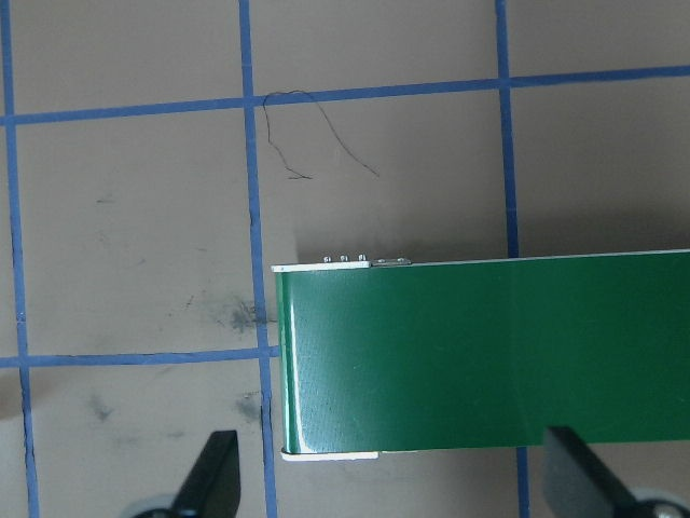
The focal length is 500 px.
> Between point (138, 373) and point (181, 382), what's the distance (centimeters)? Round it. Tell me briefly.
Roughly 4 cm in a straight line.
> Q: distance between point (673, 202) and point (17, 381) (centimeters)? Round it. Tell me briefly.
roughly 65 cm
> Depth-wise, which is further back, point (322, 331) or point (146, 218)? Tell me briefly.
Point (146, 218).
